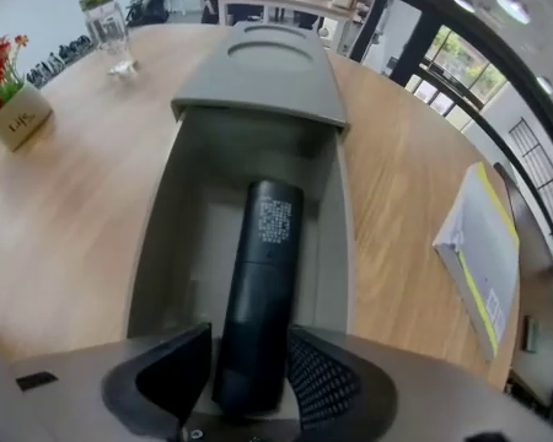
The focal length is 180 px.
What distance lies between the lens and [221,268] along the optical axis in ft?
0.403

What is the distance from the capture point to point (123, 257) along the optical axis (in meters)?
0.115

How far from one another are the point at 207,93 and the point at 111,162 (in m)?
0.136

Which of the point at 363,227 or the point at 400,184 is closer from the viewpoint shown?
the point at 363,227

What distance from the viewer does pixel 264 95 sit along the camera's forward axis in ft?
0.368

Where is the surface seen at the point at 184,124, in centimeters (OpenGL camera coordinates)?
(-5.9, 6.6, -10.8)

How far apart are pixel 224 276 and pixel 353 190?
0.473 feet

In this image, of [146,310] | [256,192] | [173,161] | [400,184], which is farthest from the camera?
[400,184]

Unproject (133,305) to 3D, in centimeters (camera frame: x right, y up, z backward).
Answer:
(-6.7, -3.9, -6.6)

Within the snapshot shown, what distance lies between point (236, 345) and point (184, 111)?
0.498ft

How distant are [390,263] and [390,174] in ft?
0.346

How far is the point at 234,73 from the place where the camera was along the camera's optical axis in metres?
0.121

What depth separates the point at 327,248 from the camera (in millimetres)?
118

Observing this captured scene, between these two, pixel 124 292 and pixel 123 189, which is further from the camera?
pixel 123 189

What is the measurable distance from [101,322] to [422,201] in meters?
0.338

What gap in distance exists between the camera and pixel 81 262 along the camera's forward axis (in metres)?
0.104

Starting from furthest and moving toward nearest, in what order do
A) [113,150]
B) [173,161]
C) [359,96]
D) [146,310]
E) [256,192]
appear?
[359,96] → [113,150] → [256,192] → [173,161] → [146,310]

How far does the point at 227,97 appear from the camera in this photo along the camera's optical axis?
0.106m

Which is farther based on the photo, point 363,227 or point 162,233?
point 363,227

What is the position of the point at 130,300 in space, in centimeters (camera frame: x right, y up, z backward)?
(-6.6, -3.6, -6.5)

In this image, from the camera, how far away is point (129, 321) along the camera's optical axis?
0.205 ft

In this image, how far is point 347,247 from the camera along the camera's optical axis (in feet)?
0.307

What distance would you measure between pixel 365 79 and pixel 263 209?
1.233 ft
